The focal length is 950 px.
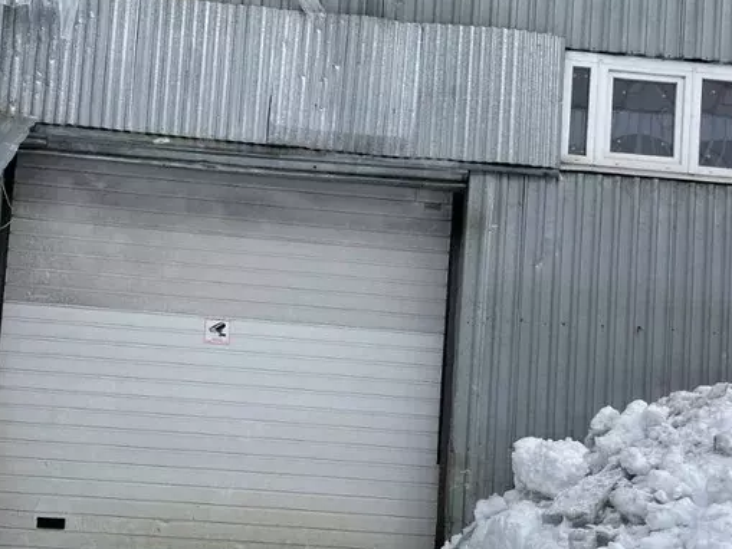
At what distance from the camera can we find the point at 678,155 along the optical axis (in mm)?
7742

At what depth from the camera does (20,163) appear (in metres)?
7.51

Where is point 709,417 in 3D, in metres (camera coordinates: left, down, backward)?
(-2.23, 0.93, -6.20)

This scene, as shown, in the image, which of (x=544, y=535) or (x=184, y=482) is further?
(x=184, y=482)

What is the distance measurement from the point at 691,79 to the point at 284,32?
3296 mm

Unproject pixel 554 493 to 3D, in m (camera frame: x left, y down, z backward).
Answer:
(-1.25, 1.46, -6.25)

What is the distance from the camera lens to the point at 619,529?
17.4 ft

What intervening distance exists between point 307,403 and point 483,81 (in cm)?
289

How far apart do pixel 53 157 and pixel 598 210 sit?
14.2ft

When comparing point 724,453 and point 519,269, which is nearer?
point 724,453

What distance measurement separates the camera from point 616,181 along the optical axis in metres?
7.61

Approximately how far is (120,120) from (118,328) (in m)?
1.61

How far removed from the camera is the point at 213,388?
7410 mm

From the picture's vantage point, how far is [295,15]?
744cm

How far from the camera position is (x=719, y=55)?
785 centimetres

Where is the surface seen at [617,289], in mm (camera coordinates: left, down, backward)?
(-1959, 125, -7473)

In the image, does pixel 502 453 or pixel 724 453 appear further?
pixel 502 453

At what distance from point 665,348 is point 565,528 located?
91.9 inches

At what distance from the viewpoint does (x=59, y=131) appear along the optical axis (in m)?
7.16

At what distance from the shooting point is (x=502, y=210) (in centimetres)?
749

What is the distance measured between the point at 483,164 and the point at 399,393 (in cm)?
193
